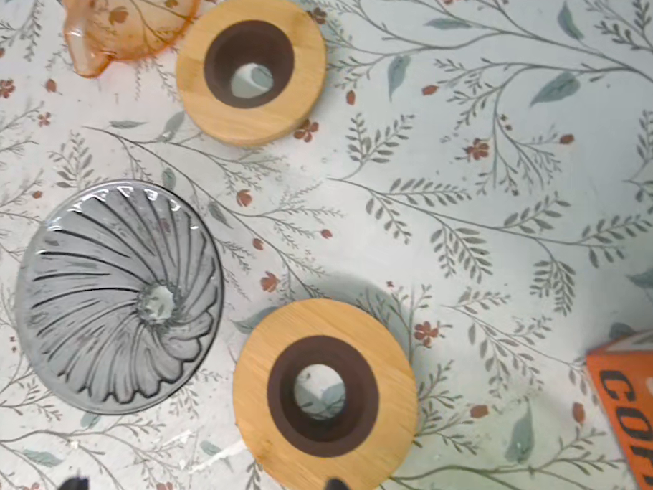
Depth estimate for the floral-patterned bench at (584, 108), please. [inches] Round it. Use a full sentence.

Measured from the camera, the floral-patterned bench at (584, 108) is 14 in away.

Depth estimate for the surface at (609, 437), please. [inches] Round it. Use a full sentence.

Measured from the camera, the surface at (609, 437) is 12 in away.

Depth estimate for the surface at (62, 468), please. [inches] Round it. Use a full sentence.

Measured from the camera, the surface at (62, 468) is 11 in away.

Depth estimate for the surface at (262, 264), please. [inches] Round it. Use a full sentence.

Measured from the camera, the surface at (262, 264) is 12 in away.

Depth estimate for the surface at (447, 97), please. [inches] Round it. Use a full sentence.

Measured from the camera, the surface at (447, 97) is 14 in away.

